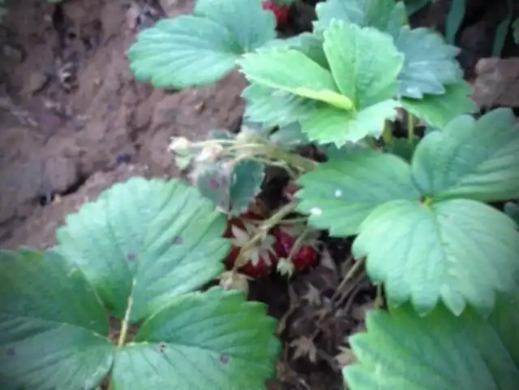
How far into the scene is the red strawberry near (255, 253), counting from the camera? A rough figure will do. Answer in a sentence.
From the look of it, the red strawberry near (255, 253) is 51 cm from the camera.
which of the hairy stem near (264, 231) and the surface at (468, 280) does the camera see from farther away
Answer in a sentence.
Between the hairy stem near (264, 231) and the surface at (468, 280), the one lying at greater depth is the hairy stem near (264, 231).
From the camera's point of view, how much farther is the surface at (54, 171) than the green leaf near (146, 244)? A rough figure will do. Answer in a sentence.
Along the depth axis, the surface at (54, 171) lies beyond the green leaf near (146, 244) by 12 cm.
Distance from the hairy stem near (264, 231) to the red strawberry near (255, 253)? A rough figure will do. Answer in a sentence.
The red strawberry near (255, 253) and the hairy stem near (264, 231) are 1 cm apart.
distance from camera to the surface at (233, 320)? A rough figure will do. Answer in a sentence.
From the lens, the surface at (233, 320) is about 44 cm away.
